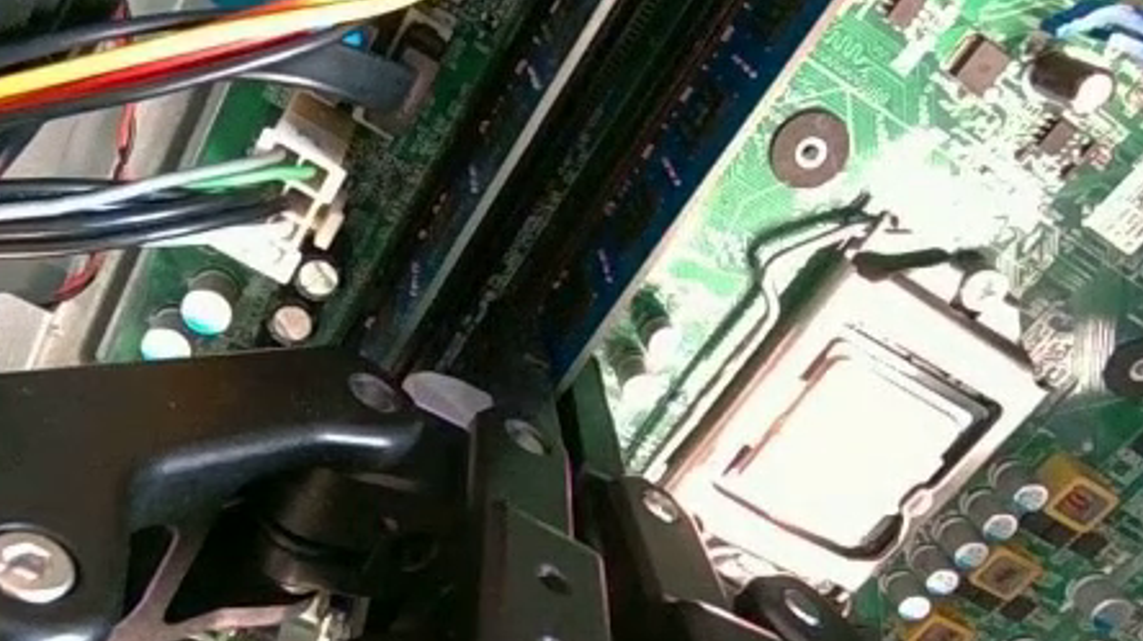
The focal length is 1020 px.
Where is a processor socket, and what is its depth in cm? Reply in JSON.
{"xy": [881, 395], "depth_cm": 17.1}
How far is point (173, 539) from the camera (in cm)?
9.6
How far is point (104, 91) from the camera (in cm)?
10.0
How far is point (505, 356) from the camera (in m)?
0.15
